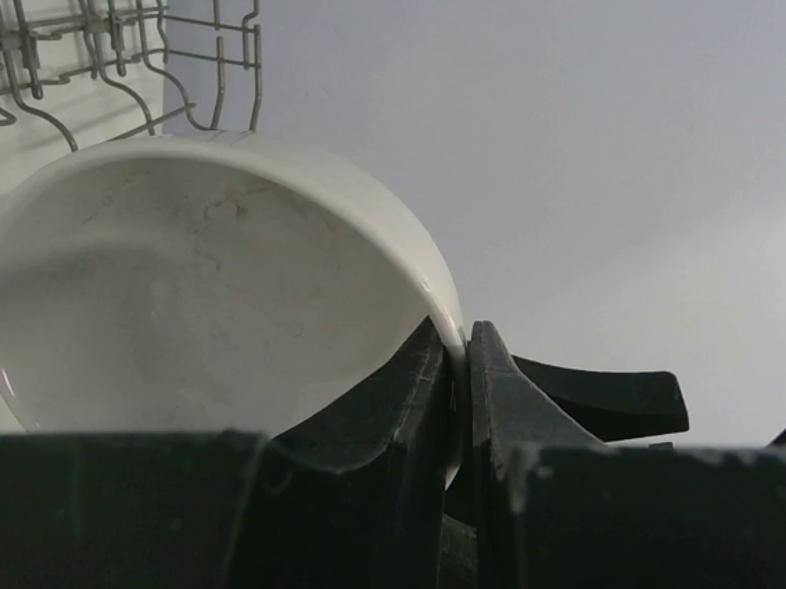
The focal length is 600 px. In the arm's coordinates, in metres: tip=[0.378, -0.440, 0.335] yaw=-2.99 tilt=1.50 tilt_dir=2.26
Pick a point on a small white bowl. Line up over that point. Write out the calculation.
Small white bowl: pixel (210, 276)
Spot straight below the gripper: (75, 277)
Error right in the image ≈ -0.003 m
Error up in the image ≈ -0.017 m
Image right, in the arm's axes = (cos(yaw), sin(yaw)) = (cos(-2.99), sin(-2.99)) = (-0.989, -0.151)
Image up, in the arm's axes = (-sin(yaw), cos(yaw)) = (0.151, -0.989)
Move = error right * image right + error up * image up = -0.003 * (-0.989, -0.151) + (-0.017) * (0.151, -0.989) = (0.000, 0.017) m
Goal = tip + move = (0.378, -0.440) + (0.000, 0.017) = (0.378, -0.423) m
Length of the move = sqrt(0.000^2 + 0.017^2) = 0.017 m
Lined up to begin with (within 0.02 m)? 0.017 < 0.02, so yes
